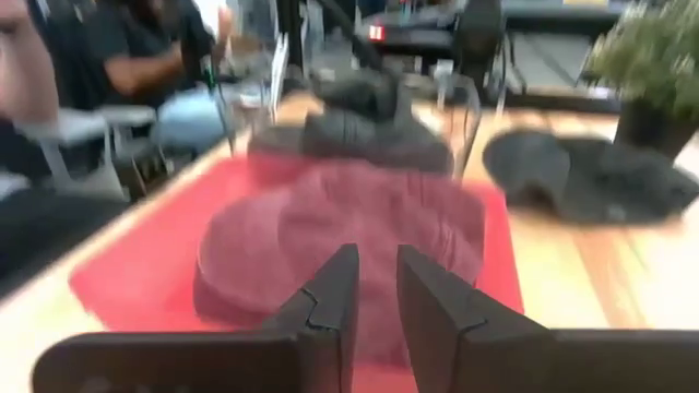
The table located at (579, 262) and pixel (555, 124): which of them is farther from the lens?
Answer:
pixel (555, 124)
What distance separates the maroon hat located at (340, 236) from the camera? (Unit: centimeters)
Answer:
about 21.7cm
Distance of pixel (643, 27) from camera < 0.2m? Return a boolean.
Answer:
false
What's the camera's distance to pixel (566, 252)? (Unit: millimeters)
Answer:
about 325mm
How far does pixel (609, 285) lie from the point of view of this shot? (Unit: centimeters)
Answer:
about 29.1cm
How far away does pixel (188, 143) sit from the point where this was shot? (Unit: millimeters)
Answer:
about 1553mm
